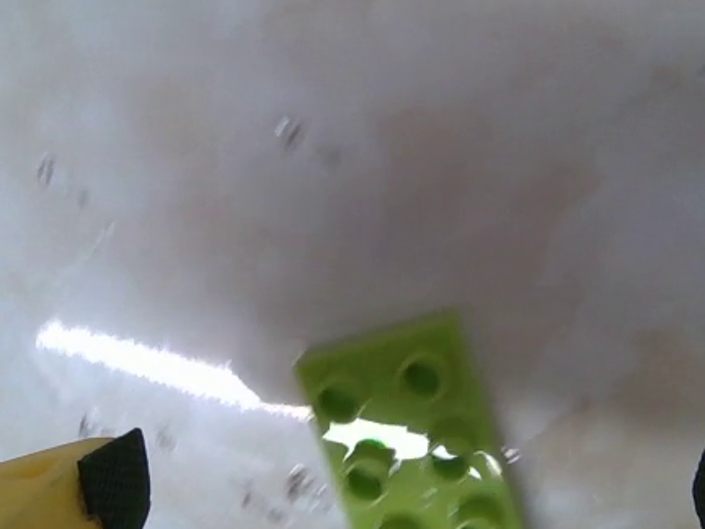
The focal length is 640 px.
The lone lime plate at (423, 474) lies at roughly 12 cm from the camera.
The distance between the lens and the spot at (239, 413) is 14 cm.
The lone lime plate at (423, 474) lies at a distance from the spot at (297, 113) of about 7 cm.
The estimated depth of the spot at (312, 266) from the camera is 13 cm.
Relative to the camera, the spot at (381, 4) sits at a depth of 12 cm.
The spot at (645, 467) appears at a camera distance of 12 cm.
